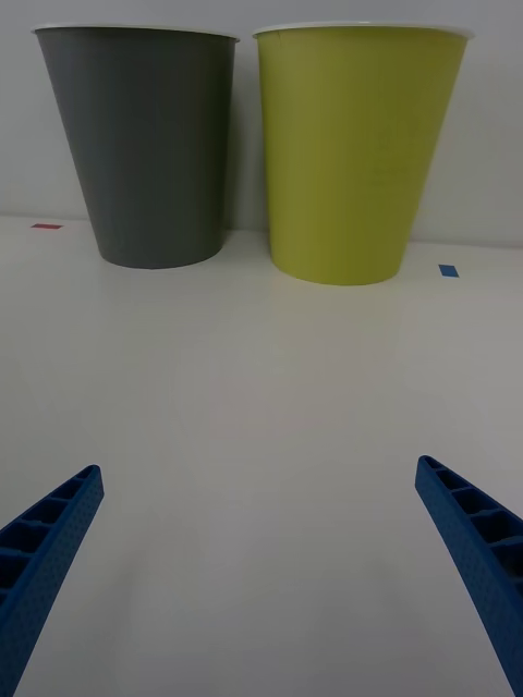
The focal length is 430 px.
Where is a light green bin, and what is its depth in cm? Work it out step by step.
Location: (355, 154)
Edges: (362, 25), (362, 284)
Size in pixels = 284 − 25 = 259 px
Physical size ≈ 23.2 cm
Depth = focal length × physical size ÷ size in pixels = 430 × 23.2 ÷ 259 = 38.5 cm
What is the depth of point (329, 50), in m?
0.346
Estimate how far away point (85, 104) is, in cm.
39.8
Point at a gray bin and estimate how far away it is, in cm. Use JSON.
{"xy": [147, 143], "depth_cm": 41.8}
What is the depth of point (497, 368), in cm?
34.0
